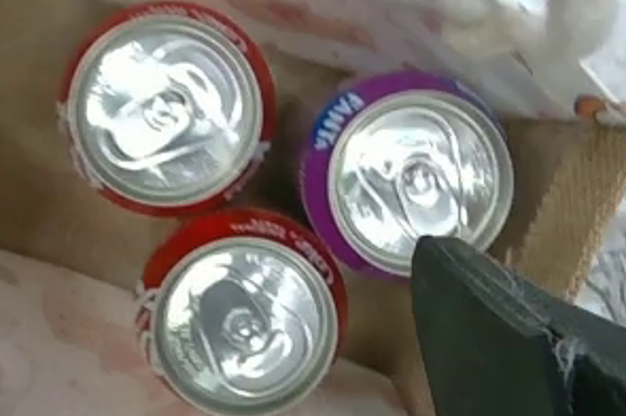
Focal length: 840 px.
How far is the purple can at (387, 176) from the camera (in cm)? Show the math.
Actual size ≈ 6.2 cm
Edges: (303, 207), (502, 134)
Apparent size = sqrt((502 - 303)^2 + (207 - 134)^2) = 212 px
Distance = focal length * actual size / apparent size = 840 * 6.2 / 212 = 24.6 cm
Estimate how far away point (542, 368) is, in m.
0.093
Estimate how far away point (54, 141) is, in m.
0.348
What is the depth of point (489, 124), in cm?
24.1
